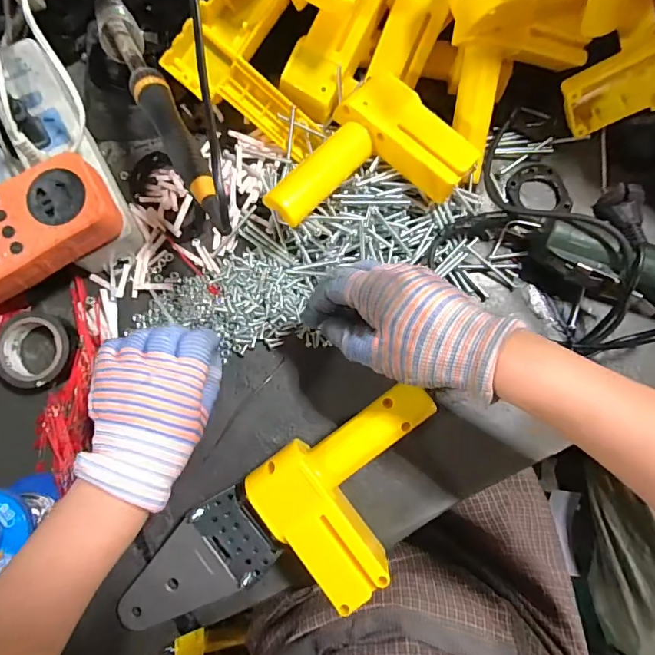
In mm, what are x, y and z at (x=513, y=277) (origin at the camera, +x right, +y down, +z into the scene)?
(161, -42, 371)

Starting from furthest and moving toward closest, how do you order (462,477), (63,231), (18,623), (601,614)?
1. (601,614)
2. (462,477)
3. (63,231)
4. (18,623)

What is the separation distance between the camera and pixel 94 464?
0.27 m

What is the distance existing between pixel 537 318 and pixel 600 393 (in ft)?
0.50

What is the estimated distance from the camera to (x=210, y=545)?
30.8 cm

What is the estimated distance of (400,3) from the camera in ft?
1.13

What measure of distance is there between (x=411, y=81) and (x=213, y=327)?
265 millimetres

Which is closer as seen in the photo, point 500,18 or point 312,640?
point 500,18

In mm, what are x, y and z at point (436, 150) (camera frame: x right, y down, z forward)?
(84, -135, 335)

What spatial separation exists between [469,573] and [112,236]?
0.46 meters

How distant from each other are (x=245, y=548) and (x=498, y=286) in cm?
29.4

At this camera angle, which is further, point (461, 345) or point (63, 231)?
point (63, 231)

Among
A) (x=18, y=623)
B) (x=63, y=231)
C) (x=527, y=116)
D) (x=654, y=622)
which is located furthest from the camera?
(x=654, y=622)

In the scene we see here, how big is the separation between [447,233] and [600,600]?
1052 millimetres

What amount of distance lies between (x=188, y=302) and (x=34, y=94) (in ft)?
0.70

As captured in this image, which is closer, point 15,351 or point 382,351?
point 382,351

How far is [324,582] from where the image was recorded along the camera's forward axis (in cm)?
28.1

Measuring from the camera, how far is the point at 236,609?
0.32 metres

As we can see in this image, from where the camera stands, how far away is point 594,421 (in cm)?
21.6

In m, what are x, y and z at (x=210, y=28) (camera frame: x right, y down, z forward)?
(-0.099, -0.251, 0.376)

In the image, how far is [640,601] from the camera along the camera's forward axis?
0.83 metres

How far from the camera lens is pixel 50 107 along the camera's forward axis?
36.6 cm

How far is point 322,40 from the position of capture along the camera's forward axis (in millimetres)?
365
